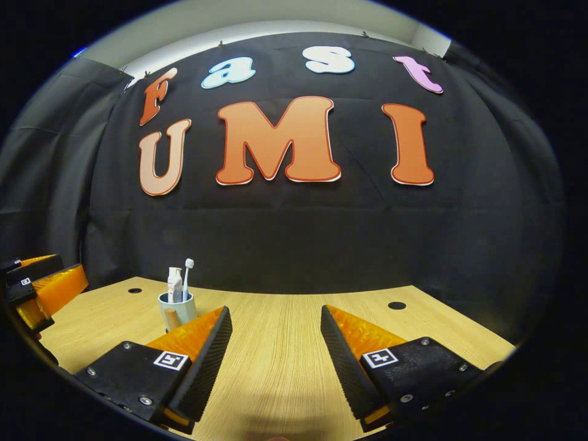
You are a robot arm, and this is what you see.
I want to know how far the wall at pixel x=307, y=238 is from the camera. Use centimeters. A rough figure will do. 56 centimeters
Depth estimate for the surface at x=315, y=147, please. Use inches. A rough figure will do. 21 inches
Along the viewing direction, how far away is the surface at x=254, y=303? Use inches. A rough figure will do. 20 inches
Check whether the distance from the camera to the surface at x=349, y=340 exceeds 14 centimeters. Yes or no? no
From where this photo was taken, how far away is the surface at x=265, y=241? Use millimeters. 562 millimeters
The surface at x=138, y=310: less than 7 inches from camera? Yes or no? no
